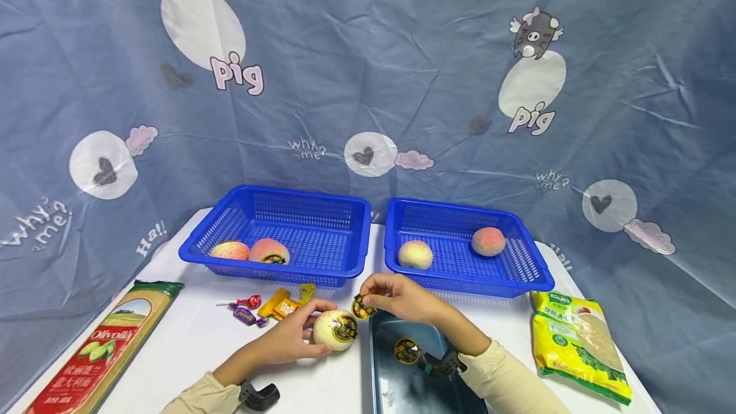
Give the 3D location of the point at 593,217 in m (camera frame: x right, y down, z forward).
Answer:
(0.529, 0.028, 0.666)

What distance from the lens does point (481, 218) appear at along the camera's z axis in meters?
0.737

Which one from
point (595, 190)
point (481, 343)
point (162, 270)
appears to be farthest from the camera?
point (595, 190)

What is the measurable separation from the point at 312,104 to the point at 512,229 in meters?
0.584

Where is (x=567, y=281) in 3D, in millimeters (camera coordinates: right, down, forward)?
(487, 211, 697)

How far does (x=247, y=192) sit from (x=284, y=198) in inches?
3.69

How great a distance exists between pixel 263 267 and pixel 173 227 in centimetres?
34.8

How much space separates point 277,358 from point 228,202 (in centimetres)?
39.8

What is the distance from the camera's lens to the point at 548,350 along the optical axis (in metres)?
0.507

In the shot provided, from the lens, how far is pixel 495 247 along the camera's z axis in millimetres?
691

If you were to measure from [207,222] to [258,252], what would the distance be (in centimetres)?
13.5

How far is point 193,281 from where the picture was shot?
1.870 ft

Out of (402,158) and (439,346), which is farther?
(402,158)

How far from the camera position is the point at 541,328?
21.63 inches

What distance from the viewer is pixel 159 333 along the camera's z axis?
0.475m

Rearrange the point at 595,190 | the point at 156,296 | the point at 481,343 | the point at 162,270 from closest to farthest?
the point at 481,343 < the point at 156,296 < the point at 162,270 < the point at 595,190

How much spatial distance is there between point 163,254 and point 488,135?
2.608 feet

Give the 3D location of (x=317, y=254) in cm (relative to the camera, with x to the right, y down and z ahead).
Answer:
(-14.1, 12.8, 66.8)

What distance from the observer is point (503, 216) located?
73.2 centimetres

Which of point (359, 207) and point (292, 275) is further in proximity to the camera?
point (359, 207)

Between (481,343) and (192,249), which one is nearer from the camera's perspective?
(481,343)

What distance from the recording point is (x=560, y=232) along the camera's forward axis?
756 mm

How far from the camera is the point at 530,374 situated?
372mm
